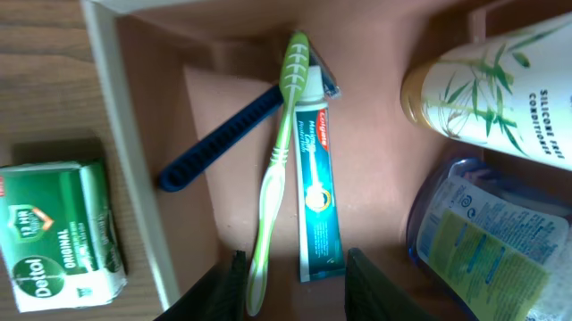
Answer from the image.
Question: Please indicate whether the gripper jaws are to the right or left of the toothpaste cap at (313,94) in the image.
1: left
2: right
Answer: 1

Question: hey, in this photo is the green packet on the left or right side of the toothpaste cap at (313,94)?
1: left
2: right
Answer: 1

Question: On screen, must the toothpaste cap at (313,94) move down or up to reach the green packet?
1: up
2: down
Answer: 2

